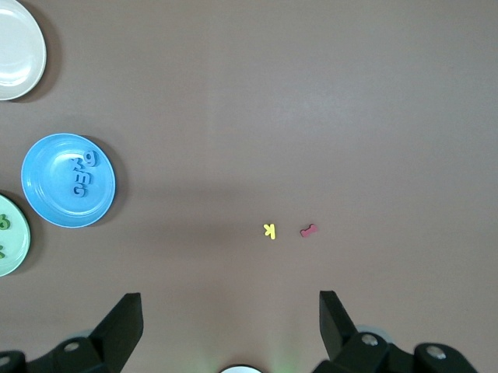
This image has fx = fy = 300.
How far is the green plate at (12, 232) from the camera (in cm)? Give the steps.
Actual size ≈ 14.8 cm
Edge pixels: (15, 204), (15, 270)
Size in the image = 270 - 204 = 66 px
Distance from the camera = focal length · actual size / size in the image = 300 · 14.8 / 66 = 67.3 cm
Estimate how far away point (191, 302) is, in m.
0.679
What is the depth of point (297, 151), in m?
0.615
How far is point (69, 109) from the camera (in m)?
0.618
